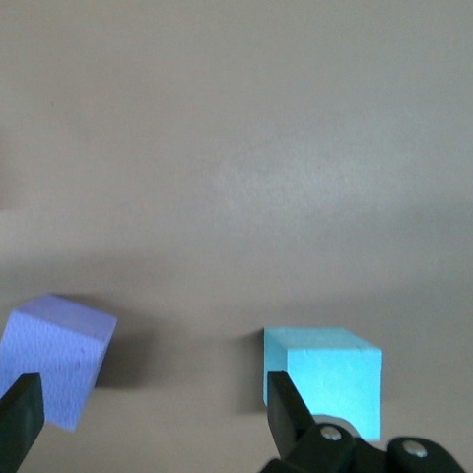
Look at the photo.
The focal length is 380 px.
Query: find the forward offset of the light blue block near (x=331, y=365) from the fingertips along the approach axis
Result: Roughly 7.5 centimeters ahead of the tips.
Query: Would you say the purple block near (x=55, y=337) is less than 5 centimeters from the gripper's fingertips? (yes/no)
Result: No.
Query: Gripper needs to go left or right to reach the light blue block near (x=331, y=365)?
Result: Right, no doubt.
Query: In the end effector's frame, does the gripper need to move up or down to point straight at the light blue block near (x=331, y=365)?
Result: The gripper should go down.
